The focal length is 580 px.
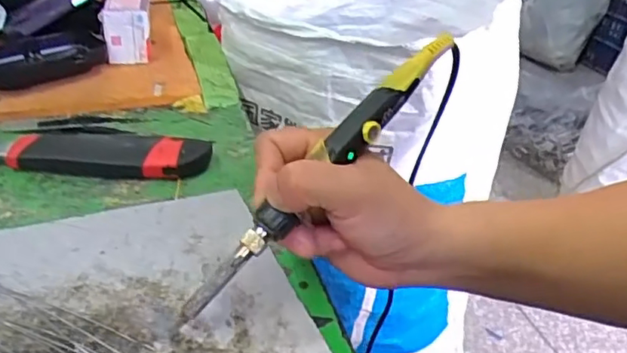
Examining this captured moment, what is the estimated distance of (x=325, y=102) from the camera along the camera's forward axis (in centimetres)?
54.2

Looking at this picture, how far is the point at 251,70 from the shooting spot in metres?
0.59

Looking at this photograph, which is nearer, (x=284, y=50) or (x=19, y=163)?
(x=19, y=163)

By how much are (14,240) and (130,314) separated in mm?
96

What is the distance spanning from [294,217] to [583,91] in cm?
162.5

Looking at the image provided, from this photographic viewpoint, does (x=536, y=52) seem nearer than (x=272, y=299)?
No

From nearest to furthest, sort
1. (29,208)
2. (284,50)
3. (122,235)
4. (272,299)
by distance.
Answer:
(272,299) < (122,235) < (29,208) < (284,50)

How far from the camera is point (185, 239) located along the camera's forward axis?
1.135 ft

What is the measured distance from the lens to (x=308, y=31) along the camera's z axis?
20.50 inches

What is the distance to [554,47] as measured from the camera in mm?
2695

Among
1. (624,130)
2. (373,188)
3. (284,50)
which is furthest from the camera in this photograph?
(624,130)

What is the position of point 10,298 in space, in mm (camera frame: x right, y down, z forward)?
(-156, 63, 298)

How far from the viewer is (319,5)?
0.83m

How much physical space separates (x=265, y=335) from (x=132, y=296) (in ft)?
0.24

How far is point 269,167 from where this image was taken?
300mm

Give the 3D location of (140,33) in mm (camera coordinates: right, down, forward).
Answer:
(-167, -138, 562)

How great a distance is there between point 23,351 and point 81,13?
1.334 ft

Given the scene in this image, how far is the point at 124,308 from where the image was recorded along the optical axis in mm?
297

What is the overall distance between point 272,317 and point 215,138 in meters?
0.21

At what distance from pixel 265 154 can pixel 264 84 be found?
0.957ft

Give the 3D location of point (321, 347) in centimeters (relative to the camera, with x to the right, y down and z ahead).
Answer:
(0.4, 8.4, 28.4)

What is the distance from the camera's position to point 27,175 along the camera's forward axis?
1.352 ft

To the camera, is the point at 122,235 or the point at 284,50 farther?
the point at 284,50
